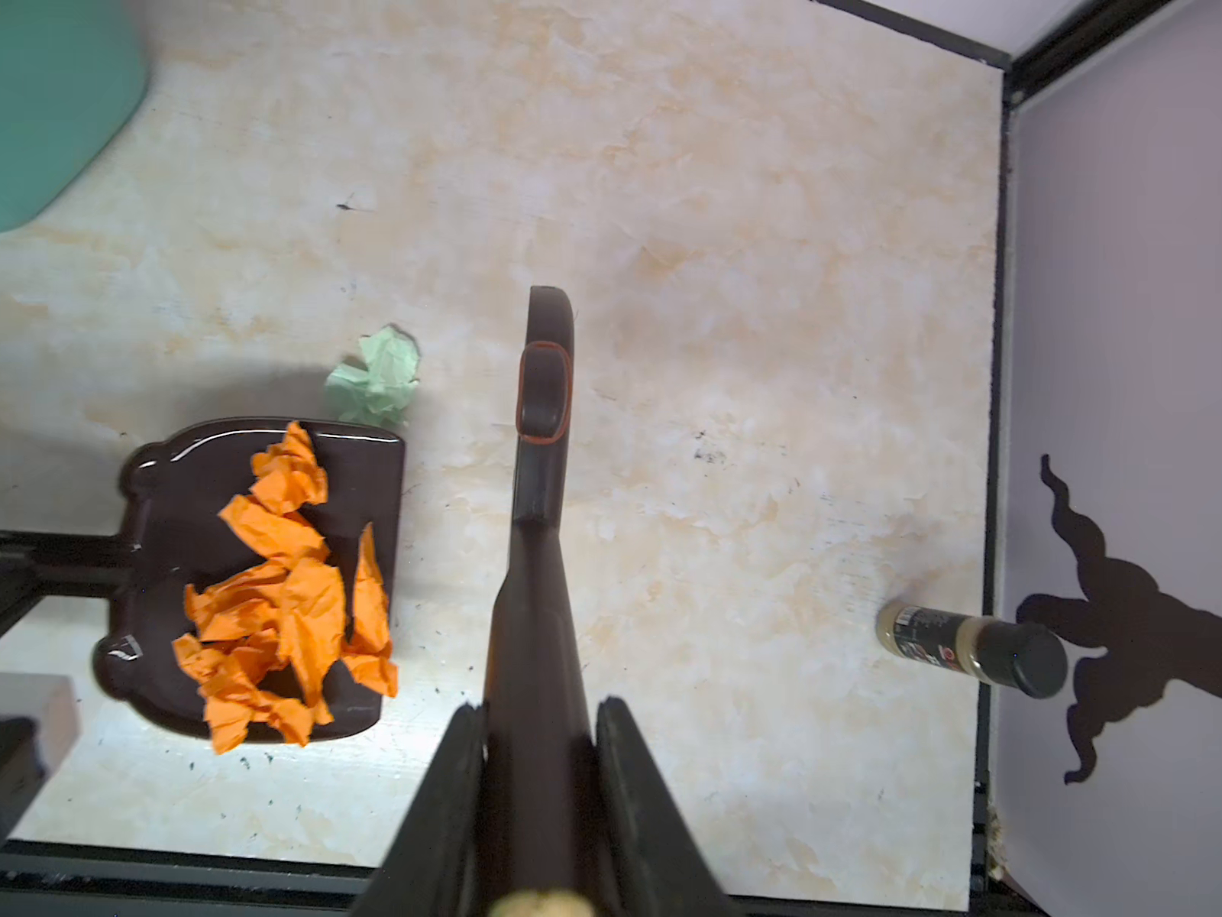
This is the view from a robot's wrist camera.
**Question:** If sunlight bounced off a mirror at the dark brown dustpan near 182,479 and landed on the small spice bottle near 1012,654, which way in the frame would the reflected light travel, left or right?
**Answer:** Right.

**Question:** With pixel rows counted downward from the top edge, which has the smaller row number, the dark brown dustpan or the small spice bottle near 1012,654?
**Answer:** The dark brown dustpan.

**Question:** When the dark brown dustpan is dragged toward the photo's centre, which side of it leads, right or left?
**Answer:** Right.

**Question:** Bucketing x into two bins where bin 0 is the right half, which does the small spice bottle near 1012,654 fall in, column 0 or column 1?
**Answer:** Column 0.

